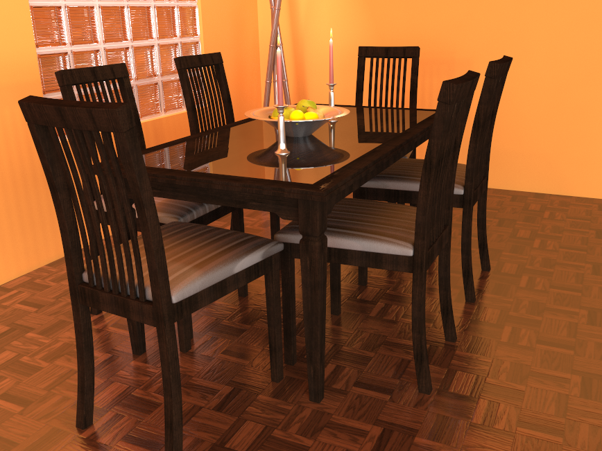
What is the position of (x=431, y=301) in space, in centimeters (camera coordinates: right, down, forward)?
(45, 26, 210)

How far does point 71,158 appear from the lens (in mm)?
1258

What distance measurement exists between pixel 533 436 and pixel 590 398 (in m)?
0.24

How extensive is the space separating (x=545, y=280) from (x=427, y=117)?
74 cm

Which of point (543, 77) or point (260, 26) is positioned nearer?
point (543, 77)

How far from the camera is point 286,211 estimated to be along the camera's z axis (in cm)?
145

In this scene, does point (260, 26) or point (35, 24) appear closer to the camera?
point (35, 24)

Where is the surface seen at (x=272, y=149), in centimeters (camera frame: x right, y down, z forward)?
(-8, -22, 177)

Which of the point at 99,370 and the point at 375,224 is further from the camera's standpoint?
the point at 99,370

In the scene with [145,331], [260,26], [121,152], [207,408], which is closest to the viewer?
[121,152]

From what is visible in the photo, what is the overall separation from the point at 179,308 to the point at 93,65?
167 centimetres

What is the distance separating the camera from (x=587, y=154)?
10.3ft

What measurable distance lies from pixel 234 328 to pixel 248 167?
0.62 m

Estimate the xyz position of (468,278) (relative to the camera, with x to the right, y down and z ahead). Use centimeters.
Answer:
(57, 18, 207)

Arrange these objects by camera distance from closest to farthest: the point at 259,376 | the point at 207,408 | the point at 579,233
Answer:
the point at 207,408 → the point at 259,376 → the point at 579,233

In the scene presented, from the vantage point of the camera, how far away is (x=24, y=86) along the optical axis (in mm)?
2314

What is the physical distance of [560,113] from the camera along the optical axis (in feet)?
10.2

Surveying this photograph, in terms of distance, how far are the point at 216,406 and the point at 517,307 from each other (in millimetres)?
1058

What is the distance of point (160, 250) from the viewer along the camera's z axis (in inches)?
49.1

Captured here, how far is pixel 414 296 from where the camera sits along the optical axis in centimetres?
154

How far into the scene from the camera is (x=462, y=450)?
4.58 ft

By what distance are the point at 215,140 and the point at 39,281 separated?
969 millimetres

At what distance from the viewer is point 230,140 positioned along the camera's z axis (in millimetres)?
1909
